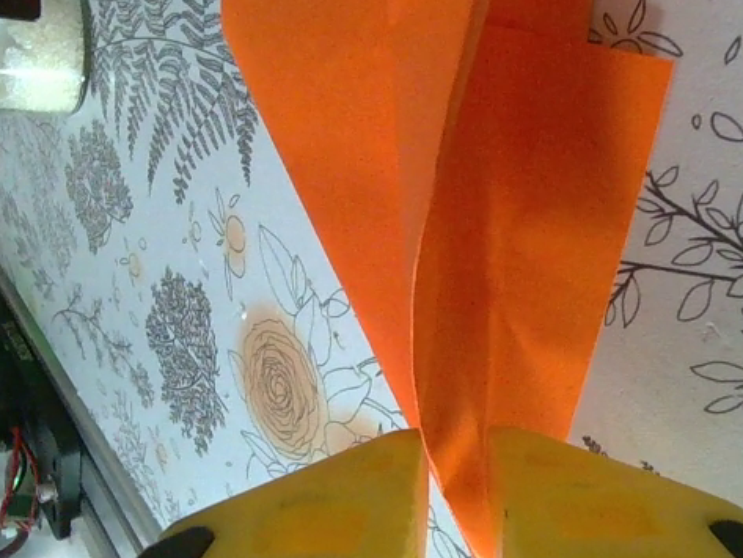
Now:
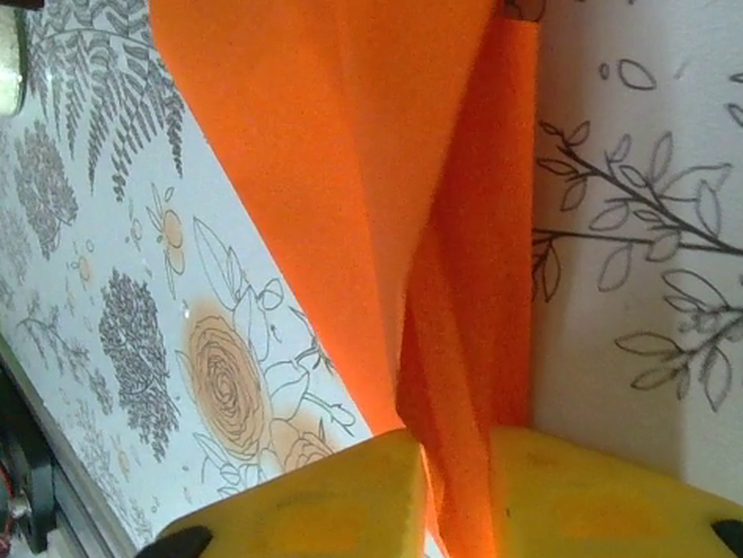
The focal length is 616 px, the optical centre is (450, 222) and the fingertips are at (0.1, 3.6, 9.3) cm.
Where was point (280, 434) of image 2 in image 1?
[335, 436]
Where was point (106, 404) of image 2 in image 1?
[146, 397]
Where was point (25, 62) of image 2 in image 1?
[89, 64]
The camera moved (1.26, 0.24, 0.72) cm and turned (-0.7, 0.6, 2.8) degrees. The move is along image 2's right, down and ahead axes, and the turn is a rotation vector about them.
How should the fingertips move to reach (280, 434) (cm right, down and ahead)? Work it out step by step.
Same point in image 1: (335, 436)
Lens distortion: small
With the camera's turn undone = (335, 436) rotated by (0.7, -0.6, -2.8) degrees = (339, 434)
Shift in x = 339 - 280 = 59 px
Pixels from centre = 339 - 450 = -111 px
Depth = (focal length × move right - pixels from centre × move ahead) / shift = (616 × 1.26 - (-111) × 0.72) / 59 = (776.16 - (-79.92)) / 59 = 856.08 / 59 = 14.5 cm
Right of the camera = (x - centre x) × depth / focal length = (280 - 450) × 14.5 / 616 = -4.0 cm
Down from the camera = (y - centre y) × depth / focal length = (434 - 222) × 14.5 / 616 = 5.0 cm
From the fingertips = (right, down, depth) - fingertips = (-4.0, 5.0, 14.5) - (0.1, 3.6, 9.3) = (-4.1, 1.4, 5.2) cm
Between the fingers? no
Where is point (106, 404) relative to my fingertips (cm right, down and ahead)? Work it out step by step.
Same point in image 1: (146, 397)
Lens distortion: small
With the camera's turn undone = (146, 397) rotated by (0.7, -0.6, -2.8) degrees = (148, 405)
Shift in x = 148 - 106 = 42 px
Pixels from centre = 148 - 450 = -302 px
Depth = (focal length × move right - pixels from centre × move ahead) / shift = (616 × 1.26 - (-302) × 0.72) / 42 = (776.16 - (-217.44)) / 42 = 993.6 / 42 = 23.7 cm
Right of the camera ≈ -13.5 cm
Down from the camera ≈ 7.1 cm
From the fingertips = (right, down, depth) - fingertips = (-13.5, 7.1, 23.7) - (0.1, 3.6, 9.3) = (-13.6, 3.5, 14.4) cm
Between the fingers? no
